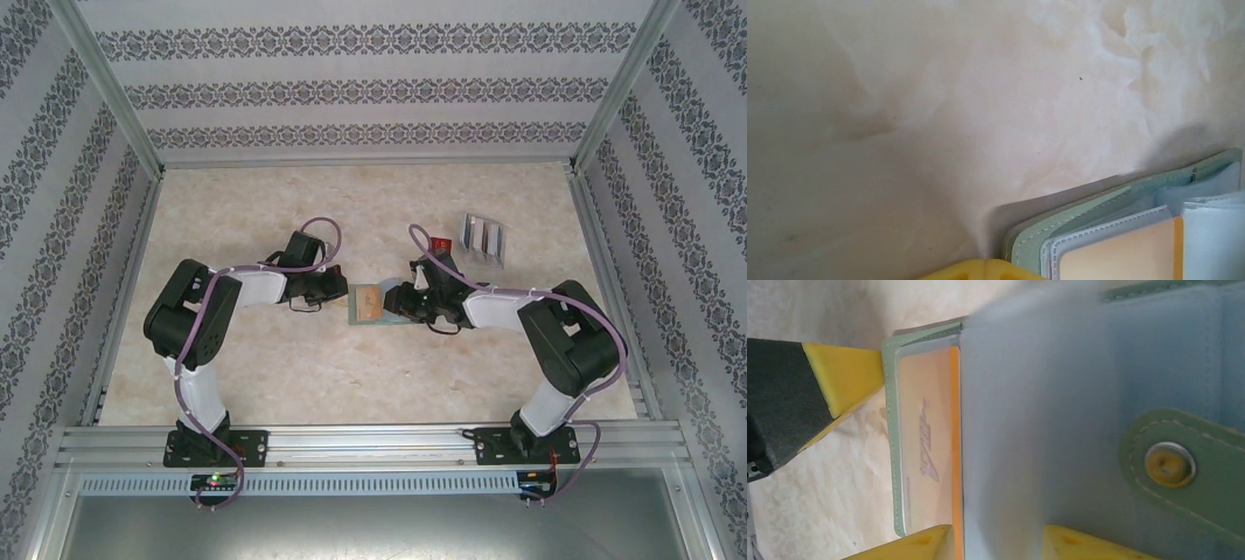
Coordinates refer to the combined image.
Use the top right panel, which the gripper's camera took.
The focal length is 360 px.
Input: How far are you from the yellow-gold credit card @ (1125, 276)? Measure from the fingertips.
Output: ~0.064 m
